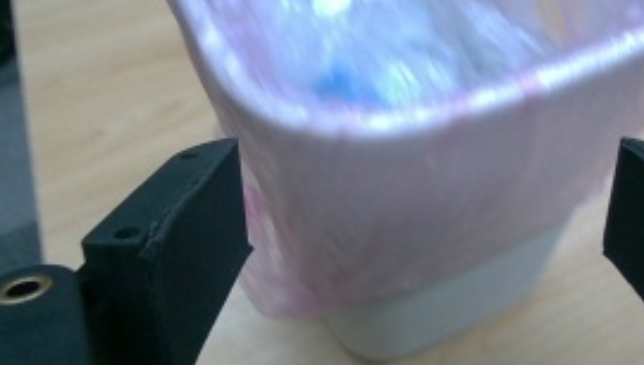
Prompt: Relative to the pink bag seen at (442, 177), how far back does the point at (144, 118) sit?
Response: approximately 0.221 m

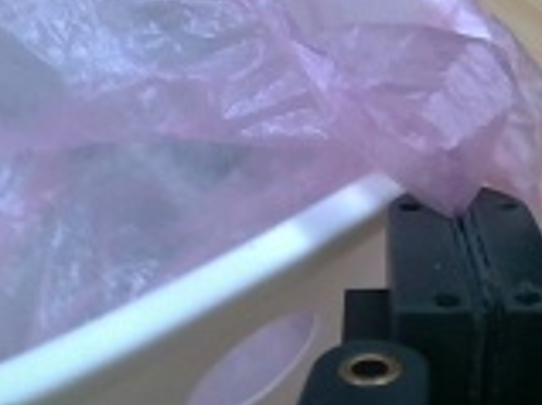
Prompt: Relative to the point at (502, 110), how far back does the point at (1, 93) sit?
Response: approximately 0.036 m

